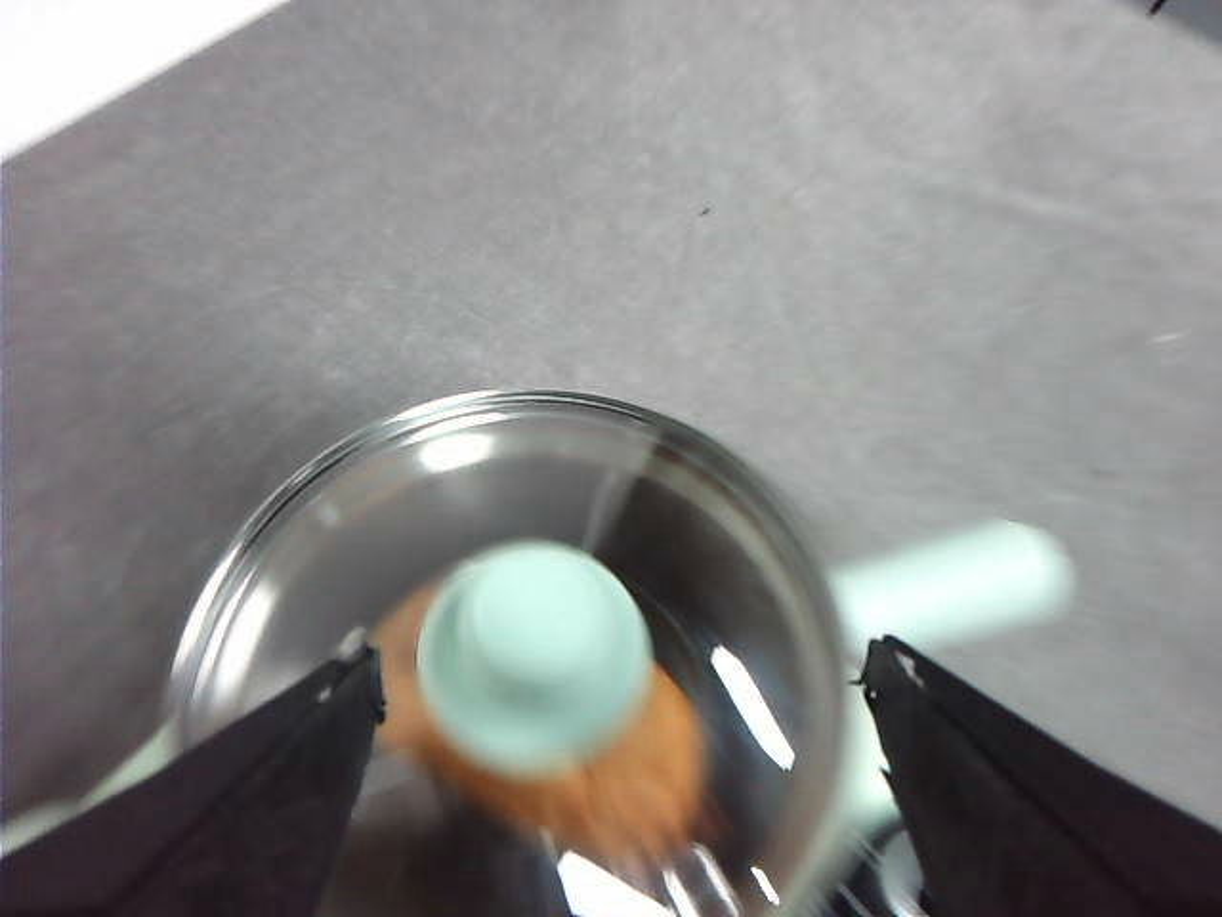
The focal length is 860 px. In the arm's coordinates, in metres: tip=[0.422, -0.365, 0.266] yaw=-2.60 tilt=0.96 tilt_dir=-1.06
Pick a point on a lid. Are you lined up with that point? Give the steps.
Lid: at (669, 749)
Going straight down, the gripper lands at: (611, 819)
Error right in the picture ≈ 0.014 m
Error up in the picture ≈ 0.015 m
Picture right, in the arm's axes = (cos(yaw), sin(yaw)) = (cos(-2.60), sin(-2.60)) = (-0.857, -0.516)
Picture up, in the arm's axes = (-sin(yaw), cos(yaw)) = (0.516, -0.857)
Move = error right × picture right + error up × picture up = 0.014 × (-0.857, -0.516) + 0.015 × (0.516, -0.857) = (-0.004, -0.020) m
New position = tip + move = (0.422, -0.365) + (-0.004, -0.020) = (0.418, -0.385) m
Distance to move = √((-0.004)² + (-0.020)²) = 0.02040 m
Lined up (within 0.02 m)? 0.02040 ≥ 0.02, so no
